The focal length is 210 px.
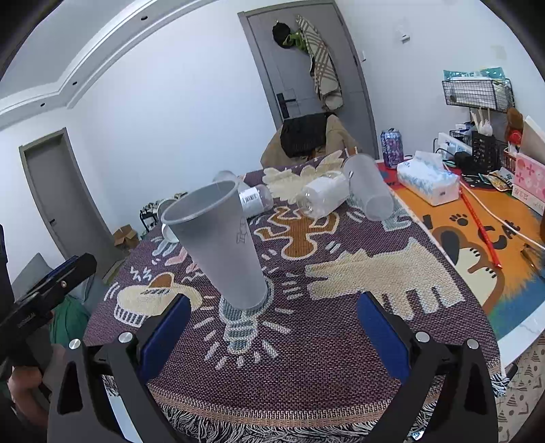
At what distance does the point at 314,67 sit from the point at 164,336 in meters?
1.887

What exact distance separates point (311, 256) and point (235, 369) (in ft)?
0.633

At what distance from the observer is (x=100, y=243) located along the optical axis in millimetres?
2112

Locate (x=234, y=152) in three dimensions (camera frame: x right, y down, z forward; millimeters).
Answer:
(-354, -752, 1819)

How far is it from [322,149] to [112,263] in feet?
9.657

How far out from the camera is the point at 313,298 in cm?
24.4

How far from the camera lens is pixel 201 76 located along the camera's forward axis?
141.0 centimetres

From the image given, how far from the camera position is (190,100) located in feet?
5.046

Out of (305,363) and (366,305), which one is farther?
(305,363)

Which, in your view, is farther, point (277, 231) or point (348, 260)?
point (277, 231)

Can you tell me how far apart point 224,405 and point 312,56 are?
1.939 m

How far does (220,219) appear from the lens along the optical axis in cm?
17.9

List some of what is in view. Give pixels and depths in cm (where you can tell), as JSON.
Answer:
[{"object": "soda can", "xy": [392, 147], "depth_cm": 47.6}, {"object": "white label", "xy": [323, 197], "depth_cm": 36.1}, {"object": "orange mat", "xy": [477, 245]}, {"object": "frosted cup", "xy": [367, 188], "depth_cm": 32.8}, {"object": "tissue pack", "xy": [429, 180], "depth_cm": 30.9}, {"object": "desk", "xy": [518, 340]}]

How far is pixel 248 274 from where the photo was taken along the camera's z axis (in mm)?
229

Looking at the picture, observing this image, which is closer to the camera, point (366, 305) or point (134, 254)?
point (366, 305)

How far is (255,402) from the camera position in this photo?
0.496ft

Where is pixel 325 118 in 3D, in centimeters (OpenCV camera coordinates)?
(27.4, -58.9, 93.1)

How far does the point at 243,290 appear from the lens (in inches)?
9.25
